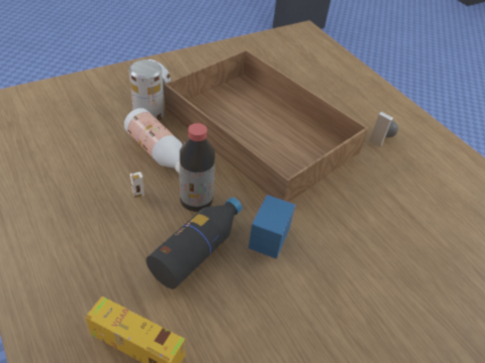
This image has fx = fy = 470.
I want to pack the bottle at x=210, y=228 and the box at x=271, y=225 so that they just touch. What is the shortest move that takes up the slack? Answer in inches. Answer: 1.3 inches
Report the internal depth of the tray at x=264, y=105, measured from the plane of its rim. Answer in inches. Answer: 2.6 inches
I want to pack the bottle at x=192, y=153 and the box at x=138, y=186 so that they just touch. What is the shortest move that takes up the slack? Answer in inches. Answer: 2.6 inches
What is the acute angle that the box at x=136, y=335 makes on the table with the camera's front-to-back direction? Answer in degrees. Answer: 69 deg
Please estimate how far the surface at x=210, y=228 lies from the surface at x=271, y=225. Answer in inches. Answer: 3.9 inches
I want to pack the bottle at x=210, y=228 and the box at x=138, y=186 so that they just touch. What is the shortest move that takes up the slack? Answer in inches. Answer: 4.9 inches
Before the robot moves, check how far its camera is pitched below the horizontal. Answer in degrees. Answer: 46 deg
